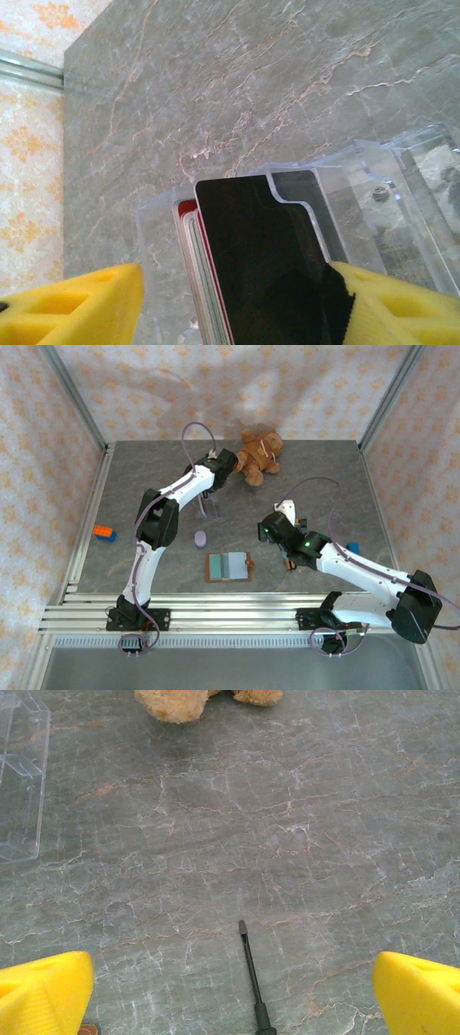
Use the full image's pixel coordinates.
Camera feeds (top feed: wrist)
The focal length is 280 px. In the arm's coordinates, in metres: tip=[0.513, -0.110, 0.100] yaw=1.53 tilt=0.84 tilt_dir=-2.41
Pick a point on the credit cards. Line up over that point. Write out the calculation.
Credit cards: pixel (244, 230)
Going straight down, the gripper lands at: (230, 277)
Gap right in the picture ≈ -0.001 m
Gap up in the picture ≈ 0.014 m
Picture right, in the arm's axes = (cos(yaw), sin(yaw)) = (cos(1.53), sin(1.53)) = (0.041, 0.999)
Picture up, in the arm's axes = (-sin(yaw), cos(yaw)) = (-0.999, 0.041)
Move = gap right × picture right + gap up × picture up = -0.001 × (0.041, 0.999) + 0.014 × (-0.999, 0.041) = (-0.014, 0.000) m
New position = tip + move = (0.513, -0.110) + (-0.014, 0.000) = (0.499, -0.110) m
Length of the move = √((-0.014)² + 0.000²) = 0.014 m
Lined up already (within 0.02 m)? 0.014 < 0.02, so yes
